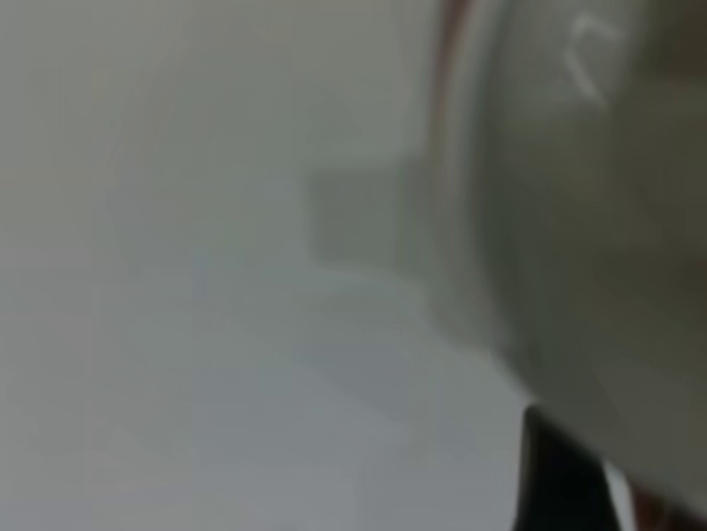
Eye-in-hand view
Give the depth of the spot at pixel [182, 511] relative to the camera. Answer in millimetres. 228
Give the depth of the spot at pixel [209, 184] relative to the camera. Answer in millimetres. 184
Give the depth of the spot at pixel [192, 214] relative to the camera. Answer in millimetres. 188
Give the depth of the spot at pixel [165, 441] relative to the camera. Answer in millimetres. 219
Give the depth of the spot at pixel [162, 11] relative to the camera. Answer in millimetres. 171
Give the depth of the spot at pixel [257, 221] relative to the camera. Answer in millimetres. 185
